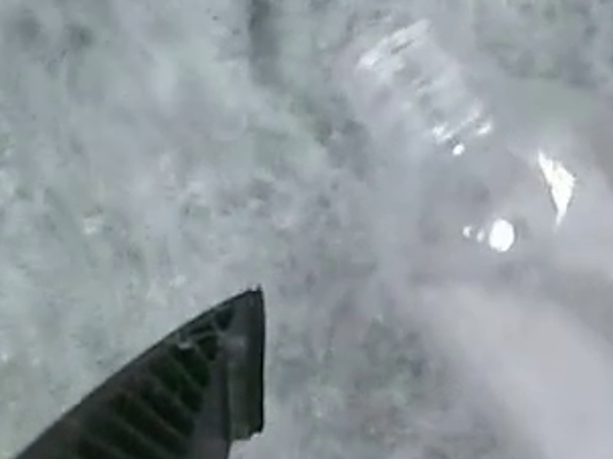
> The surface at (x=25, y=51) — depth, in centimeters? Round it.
about 14 cm
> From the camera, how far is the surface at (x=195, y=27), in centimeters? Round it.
about 14 cm
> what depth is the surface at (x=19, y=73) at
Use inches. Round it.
about 6 in
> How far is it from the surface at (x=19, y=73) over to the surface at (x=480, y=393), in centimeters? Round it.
about 10 cm
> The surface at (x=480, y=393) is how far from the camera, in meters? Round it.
about 0.17 m
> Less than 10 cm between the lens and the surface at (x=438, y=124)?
no
